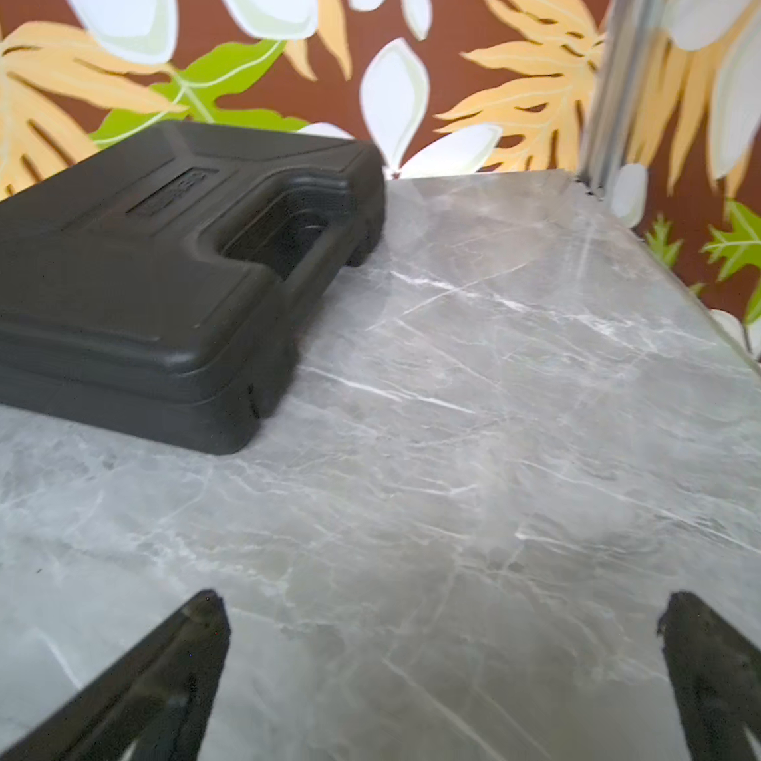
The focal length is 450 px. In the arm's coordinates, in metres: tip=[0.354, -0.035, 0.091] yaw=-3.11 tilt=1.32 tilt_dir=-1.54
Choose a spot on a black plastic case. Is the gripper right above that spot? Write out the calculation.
Black plastic case: pixel (116, 280)
Going straight down, the gripper lands at: (442, 724)
Error right in the image ≈ -0.149 m
Error up in the image ≈ 0.136 m
Image right, in the arm's axes = (cos(yaw), sin(yaw)) = (cos(-3.11), sin(-3.11)) = (-1.000, -0.032)
Image up, in the arm's axes = (-sin(yaw), cos(yaw)) = (0.032, -1.000)
Move = error right · image right + error up · image up = -0.149 · (-1.000, -0.032) + 0.136 · (0.032, -1.000) = (0.153, -0.131) m
Goal = tip + move = (0.354, -0.035) + (0.153, -0.131) = (0.507, -0.166) m
Distance to move = √(0.153² + (-0.131)²) = 0.201 m
Lined up (within 0.02 m)? 0.201 ≥ 0.02, so no
